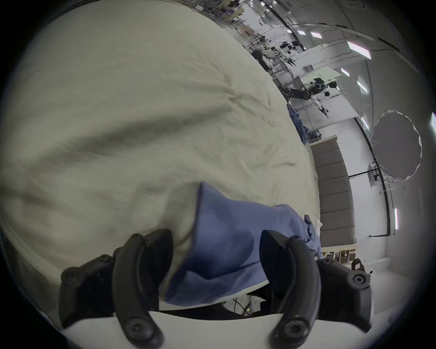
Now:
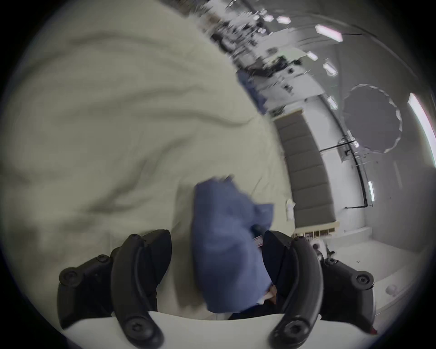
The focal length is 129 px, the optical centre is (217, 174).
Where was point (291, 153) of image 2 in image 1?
[324, 178]
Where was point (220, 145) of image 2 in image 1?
[288, 179]
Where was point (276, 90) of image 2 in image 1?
[313, 112]
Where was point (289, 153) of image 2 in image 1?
[322, 178]
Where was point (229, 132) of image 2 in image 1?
[290, 169]
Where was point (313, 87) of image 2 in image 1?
[347, 110]
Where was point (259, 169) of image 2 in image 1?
[302, 193]
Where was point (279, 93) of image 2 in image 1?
[316, 115]
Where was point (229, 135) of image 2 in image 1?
[290, 171]
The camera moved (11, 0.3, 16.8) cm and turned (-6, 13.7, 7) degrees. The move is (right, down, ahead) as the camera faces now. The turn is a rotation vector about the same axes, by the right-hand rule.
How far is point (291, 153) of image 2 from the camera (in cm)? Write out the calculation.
Same point in image 1: (324, 178)
Lens distortion: too large to triangulate
Estimated depth ≈ 105.1 cm
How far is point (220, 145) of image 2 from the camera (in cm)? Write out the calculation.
Same point in image 1: (288, 179)
Lens distortion: too large to triangulate
Estimated depth ≈ 20.2 cm
